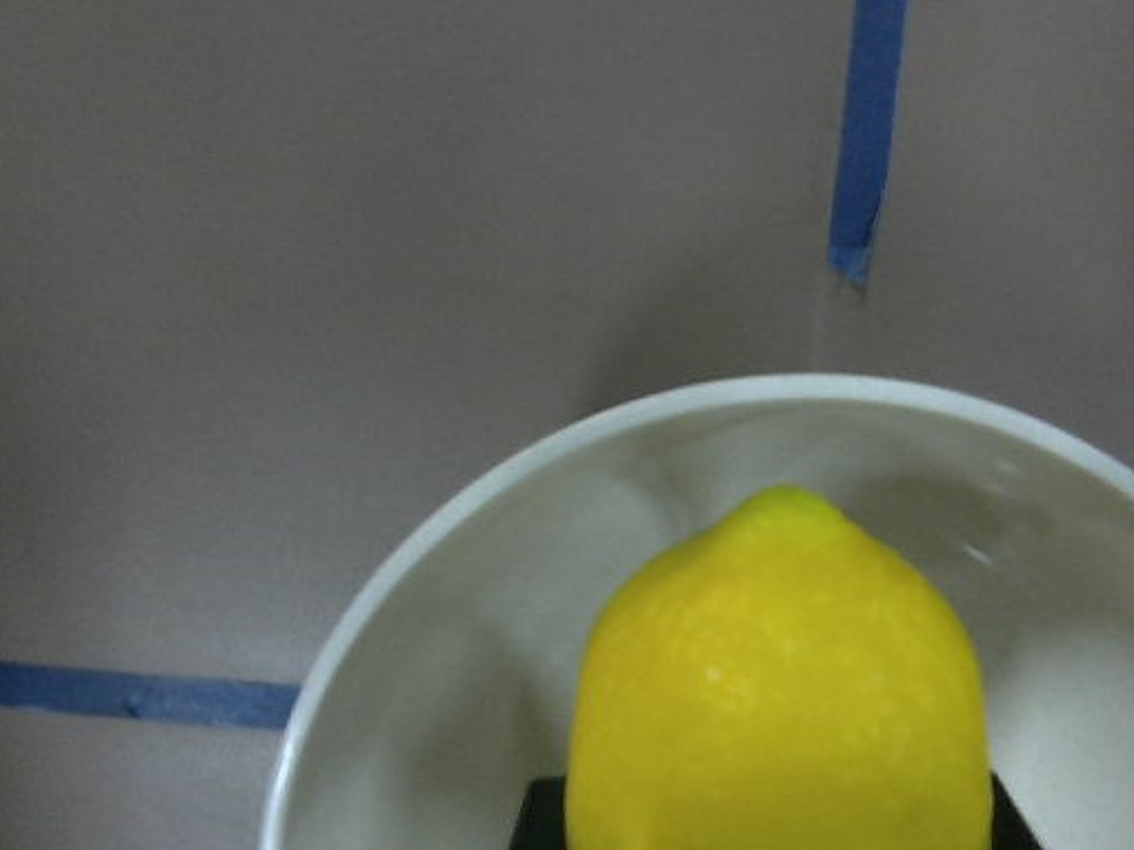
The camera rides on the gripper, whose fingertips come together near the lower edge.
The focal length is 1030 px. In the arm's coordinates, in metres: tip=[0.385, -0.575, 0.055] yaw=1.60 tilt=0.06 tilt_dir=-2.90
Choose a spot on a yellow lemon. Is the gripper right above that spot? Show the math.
Yellow lemon: at (783, 768)
Where the gripper would land: (759, 831)
Error right in the image: about 0.002 m
Error up in the image: about 0.023 m
Image right, in the arm's axes = (cos(yaw), sin(yaw)) = (cos(1.60), sin(1.60)) = (-0.029, 1.000)
Image up, in the arm's axes = (-sin(yaw), cos(yaw)) = (-1.000, -0.029)
Move = error right * image right + error up * image up = 0.002 * (-0.029, 1.000) + 0.023 * (-1.000, -0.029) = (-0.023, 0.001) m
Target = tip + move = (0.385, -0.575) + (-0.023, 0.001) = (0.362, -0.574) m
Length of the move = sqrt((-0.023)^2 + 0.001^2) = 0.023 m
Lined up (within 0.02 m)? 0.023 >= 0.02, so no
